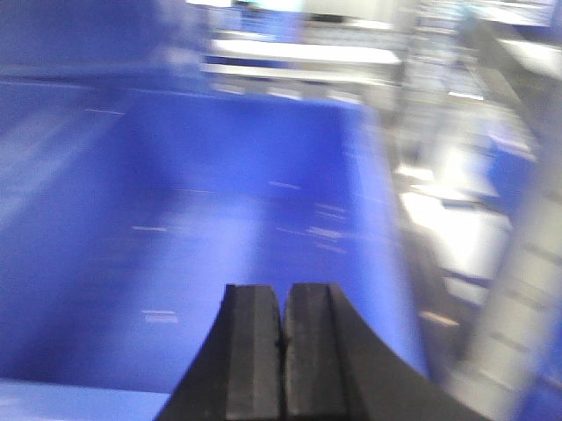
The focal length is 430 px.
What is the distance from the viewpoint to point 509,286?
1.217 ft

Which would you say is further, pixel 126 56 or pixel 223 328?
pixel 126 56

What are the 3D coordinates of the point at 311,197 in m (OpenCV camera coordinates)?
(0.046, 0.005, 0.670)

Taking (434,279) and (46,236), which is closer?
(46,236)

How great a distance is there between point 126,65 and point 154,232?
0.764 ft

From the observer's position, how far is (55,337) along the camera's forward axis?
1.484ft

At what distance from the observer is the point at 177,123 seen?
0.621 metres

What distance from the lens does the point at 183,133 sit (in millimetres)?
630

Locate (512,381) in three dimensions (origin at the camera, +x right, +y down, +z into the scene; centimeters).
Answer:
(22.1, 18.0, 42.3)

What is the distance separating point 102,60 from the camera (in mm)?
610

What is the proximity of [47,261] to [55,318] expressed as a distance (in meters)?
0.063

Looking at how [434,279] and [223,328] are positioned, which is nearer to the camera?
[223,328]

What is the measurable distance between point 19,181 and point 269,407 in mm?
421

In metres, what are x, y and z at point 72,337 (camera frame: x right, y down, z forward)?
(-0.216, 0.148, 0.454)

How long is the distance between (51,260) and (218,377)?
45.7 centimetres

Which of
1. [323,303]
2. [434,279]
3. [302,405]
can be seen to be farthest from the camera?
[434,279]

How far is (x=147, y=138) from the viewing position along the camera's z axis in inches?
25.04

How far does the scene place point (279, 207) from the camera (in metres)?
0.654

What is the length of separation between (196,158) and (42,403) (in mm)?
442

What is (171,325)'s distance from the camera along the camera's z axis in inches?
18.68

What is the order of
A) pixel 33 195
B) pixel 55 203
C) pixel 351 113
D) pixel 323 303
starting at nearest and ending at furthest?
pixel 323 303
pixel 33 195
pixel 55 203
pixel 351 113

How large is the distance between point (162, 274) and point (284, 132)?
0.253 meters

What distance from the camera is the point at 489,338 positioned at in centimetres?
40.0
